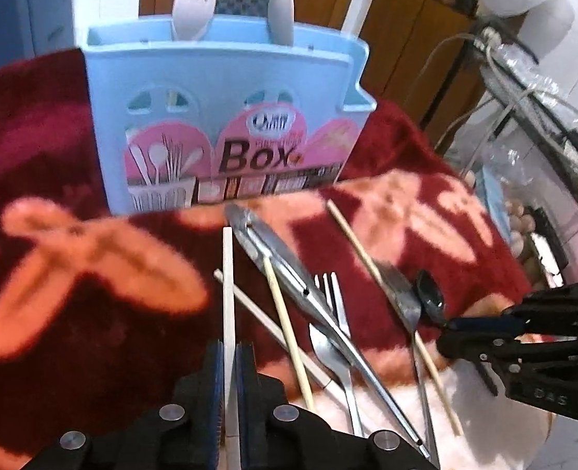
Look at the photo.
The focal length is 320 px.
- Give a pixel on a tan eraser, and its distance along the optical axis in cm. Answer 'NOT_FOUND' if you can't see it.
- NOT_FOUND
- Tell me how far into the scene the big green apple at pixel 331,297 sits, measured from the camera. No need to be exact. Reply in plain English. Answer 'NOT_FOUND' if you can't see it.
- NOT_FOUND
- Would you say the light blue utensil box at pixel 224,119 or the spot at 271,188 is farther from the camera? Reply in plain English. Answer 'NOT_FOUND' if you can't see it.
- Given the light blue utensil box at pixel 224,119 and the spot at 271,188, the farther one from the lens is the spot at 271,188.
